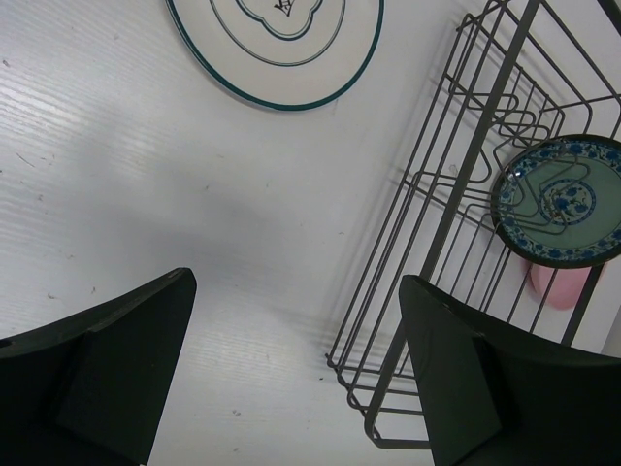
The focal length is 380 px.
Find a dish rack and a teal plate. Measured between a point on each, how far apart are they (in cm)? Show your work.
Dish rack: pixel (430, 223), depth ≈ 41.9 cm
Teal plate: pixel (557, 194), depth ≈ 41.9 cm
Offset in the image plane ≈ 14.6 cm
Depth offset = 41.9 - 41.9 = 0.0 cm
Distance = sqrt(offset in the image plane^2 + depth offset^2) = sqrt(14.6^2 + 0.0^2) = 14.6 cm
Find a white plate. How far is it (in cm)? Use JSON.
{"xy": [285, 53], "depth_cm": 29.8}
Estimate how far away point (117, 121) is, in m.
0.256
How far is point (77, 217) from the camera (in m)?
0.257
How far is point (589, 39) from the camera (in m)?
0.490
